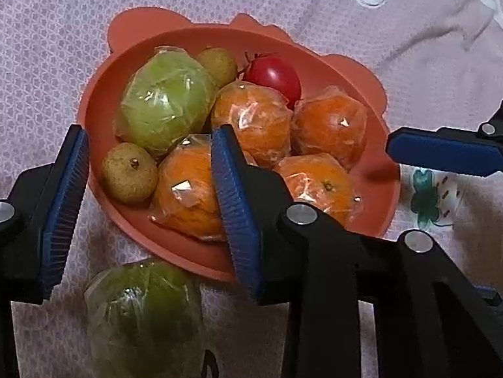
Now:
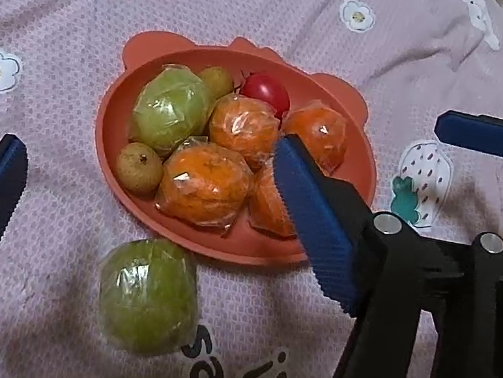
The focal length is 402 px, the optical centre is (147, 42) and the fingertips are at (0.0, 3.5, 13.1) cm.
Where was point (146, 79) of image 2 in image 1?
[136, 64]
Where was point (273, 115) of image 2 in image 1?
[286, 106]
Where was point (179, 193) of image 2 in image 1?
[179, 205]
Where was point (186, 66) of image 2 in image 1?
[182, 49]
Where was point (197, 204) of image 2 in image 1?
[201, 217]
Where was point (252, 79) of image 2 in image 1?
[258, 62]
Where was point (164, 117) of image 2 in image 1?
[159, 111]
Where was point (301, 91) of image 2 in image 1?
[315, 76]
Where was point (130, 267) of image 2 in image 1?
[124, 291]
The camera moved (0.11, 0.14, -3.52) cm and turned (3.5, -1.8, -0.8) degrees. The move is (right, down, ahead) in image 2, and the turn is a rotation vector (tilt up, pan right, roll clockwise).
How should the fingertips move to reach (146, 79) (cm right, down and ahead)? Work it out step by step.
In image 1: (136, 64)
Lens distortion: small
With the camera's turn undone = (136, 64) rotated by (-3.5, 1.8, 0.8) degrees = (148, 89)
Shift in y = 89 - 79 = 10 px
Pixels from centre = 89 - 42 = 47 px
Depth = (focal length * move down - pixels from centre * move ahead) / shift = (402 * 0.14 - 47 * (-3.52)) / 10 = (56.28 - (-165.44)) / 10 = 221.72 / 10 = 22.2 cm
Right of the camera = (x - centre x) * depth / focal length = (146 - 147) * 22.2 / 402 = -0.1 cm
Down from the camera = (y - centre y) * depth / focal length = (79 - 42) * 22.2 / 402 = 2.0 cm
Offset = (right, down, depth) - fingertips = (-0.1, 2.0, 22.2) - (0.0, 3.5, 13.1) = (-0.1, -1.5, 9.1) cm
Would closing now pinch that exact spot? no
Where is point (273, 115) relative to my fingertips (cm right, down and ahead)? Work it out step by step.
In image 1: (286, 106)
Lens distortion: small
With the camera's turn undone = (286, 106) rotated by (-3.5, 1.8, 0.8) degrees = (301, 134)
Shift in x = 301 - 273 = 28 px
Pixels from centre = 301 - 147 = 154 px
Depth = (focal length * move right - pixels from centre * move ahead) / shift = (402 * 0.11 - 154 * (-3.52)) / 28 = (44.22 - (-542.08)) / 28 = 586.3 / 28 = 20.9 cm
Right of the camera: about 6.9 cm
Down from the camera: about 4.0 cm
Offset = (right, down, depth) - fingertips = (6.9, 4.0, 20.9) - (0.0, 3.5, 13.1) = (6.9, 0.5, 7.8) cm
Would closing now pinch that exact spot? no
